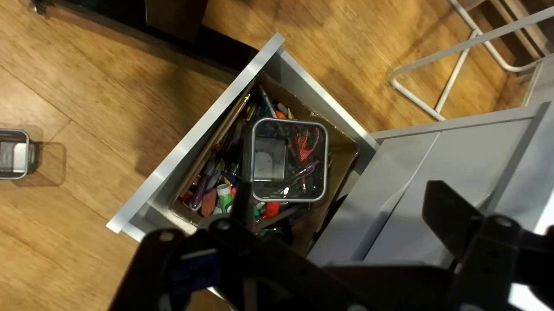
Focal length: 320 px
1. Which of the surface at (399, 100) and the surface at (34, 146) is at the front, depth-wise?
the surface at (34, 146)
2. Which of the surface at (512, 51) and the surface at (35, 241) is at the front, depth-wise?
the surface at (35, 241)
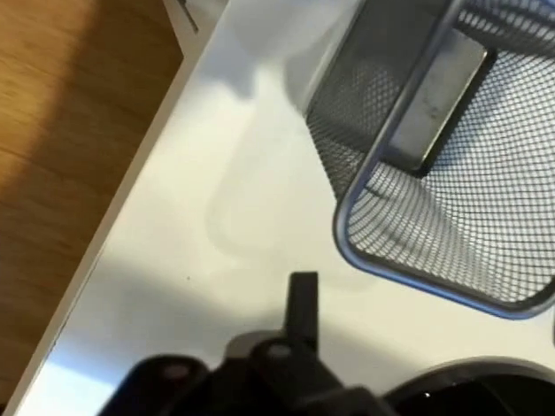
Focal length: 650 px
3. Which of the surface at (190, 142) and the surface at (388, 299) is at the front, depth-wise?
the surface at (190, 142)
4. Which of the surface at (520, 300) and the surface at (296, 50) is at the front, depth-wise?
the surface at (520, 300)
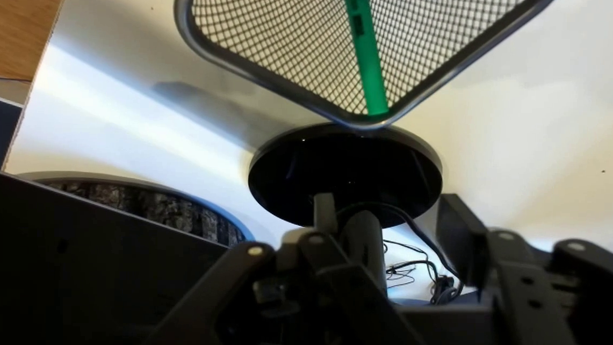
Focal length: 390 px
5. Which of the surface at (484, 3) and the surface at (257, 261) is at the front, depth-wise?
the surface at (257, 261)
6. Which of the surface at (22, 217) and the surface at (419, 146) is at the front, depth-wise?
the surface at (22, 217)
